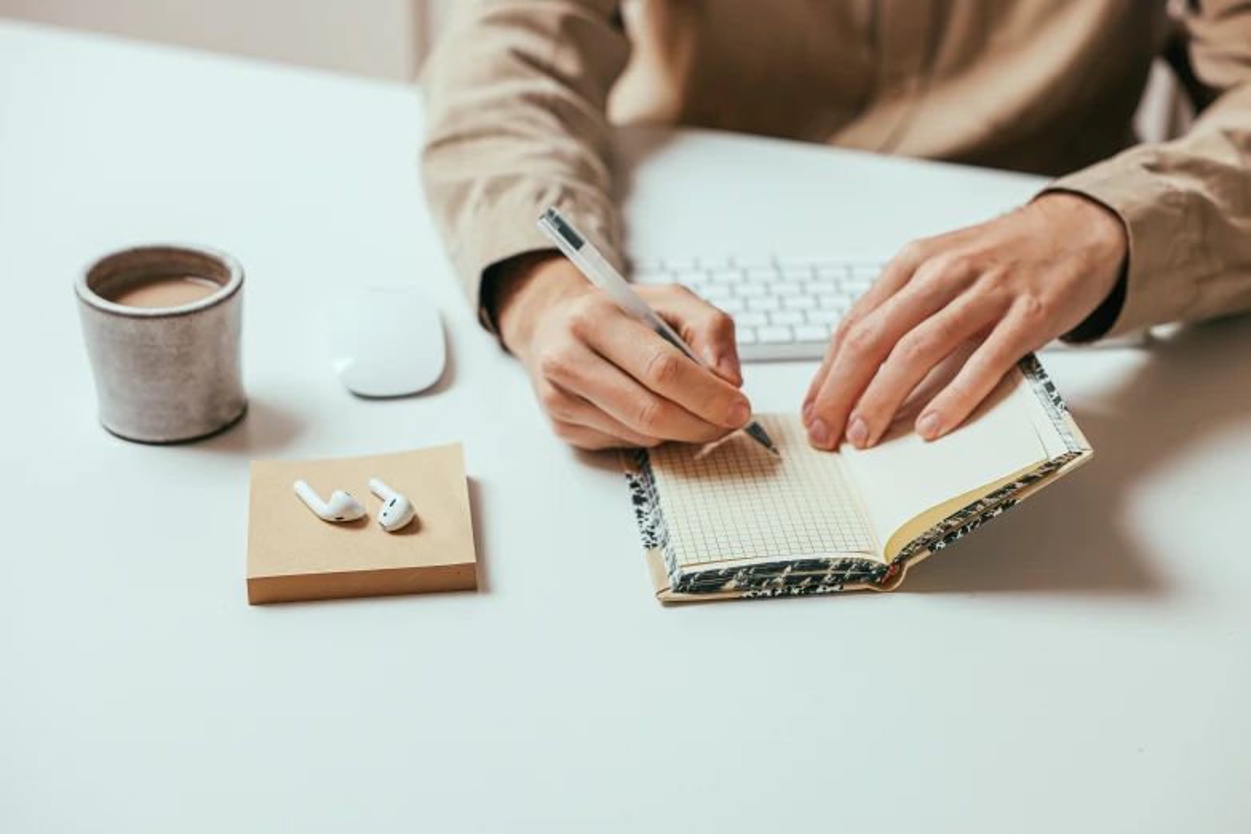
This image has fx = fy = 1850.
Work out how far the white keyboard at pixel <772, 296> is from the open notebook at pixel <842, 494>. In centimetres, please. Leave out the unit.
16.8
depth of the notebook page at pixel <759, 499>
In centimetres, please. Leave out the unit.
78.5
Which one is closer to the lens, the white keyboard at pixel <772, 296> or the open notebook at pixel <842, 494>, in this image?
open notebook
What's the z-distance of the spot at pixel <1203, 545> from the camera in centimetres? Leave out the unit.
79.5
Where along the depth axis is the ceramic cup at pixel <165, 345>, counting from the camera in centimetres? Leave out the unit.
77.3
Quick check: how far is the spot at pixel <203, 198> from the ceramic cup at pixel <165, 345> in centimetres? Leave out the unit.
24.9
Check if the patterned notebook cover at pixel <841, 566> is closer to camera than the spot at pixel <203, 198>. Return a boolean.
True
